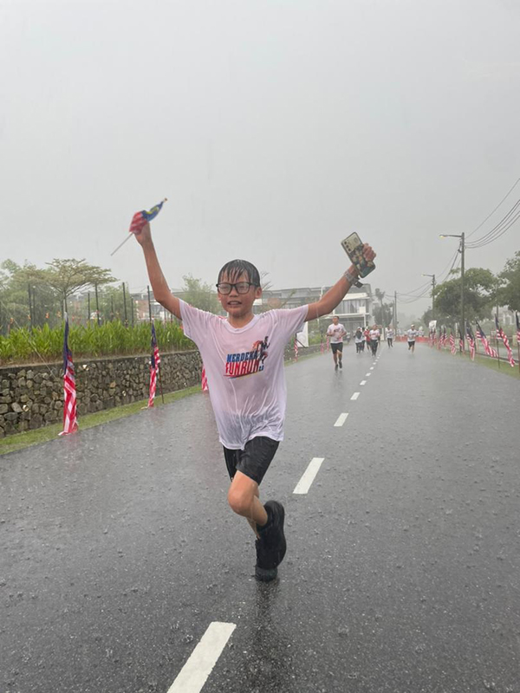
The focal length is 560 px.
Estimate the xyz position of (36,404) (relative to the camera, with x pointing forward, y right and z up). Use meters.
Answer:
(10.28, -4.11, -1.06)

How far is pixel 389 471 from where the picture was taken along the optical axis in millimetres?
6070

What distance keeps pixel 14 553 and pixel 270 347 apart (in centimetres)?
240

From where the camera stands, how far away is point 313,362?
3152 centimetres

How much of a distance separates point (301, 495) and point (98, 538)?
6.22 feet

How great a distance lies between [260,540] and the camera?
3340 millimetres

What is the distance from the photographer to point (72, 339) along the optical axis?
1295 cm

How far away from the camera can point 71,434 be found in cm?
908

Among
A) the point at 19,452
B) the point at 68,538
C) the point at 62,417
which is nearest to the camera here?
the point at 68,538

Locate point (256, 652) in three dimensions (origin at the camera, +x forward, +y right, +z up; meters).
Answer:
(2.55, -0.01, -1.40)

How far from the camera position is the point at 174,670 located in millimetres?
2416

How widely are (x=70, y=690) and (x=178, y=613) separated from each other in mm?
726

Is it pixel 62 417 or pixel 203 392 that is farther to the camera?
pixel 203 392

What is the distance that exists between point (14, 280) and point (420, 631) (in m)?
70.2

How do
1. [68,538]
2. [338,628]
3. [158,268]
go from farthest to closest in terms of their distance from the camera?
[68,538] > [158,268] > [338,628]

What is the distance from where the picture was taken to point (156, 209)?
323cm

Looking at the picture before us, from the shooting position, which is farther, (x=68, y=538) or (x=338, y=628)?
(x=68, y=538)

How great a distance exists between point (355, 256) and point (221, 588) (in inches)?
83.6

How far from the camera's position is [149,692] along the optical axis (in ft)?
7.46

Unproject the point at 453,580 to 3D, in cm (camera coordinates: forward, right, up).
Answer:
(333, 115, -140)

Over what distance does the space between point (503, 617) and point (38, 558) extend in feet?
9.61

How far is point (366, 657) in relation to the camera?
2.51 metres

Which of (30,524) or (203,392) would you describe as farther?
(203,392)
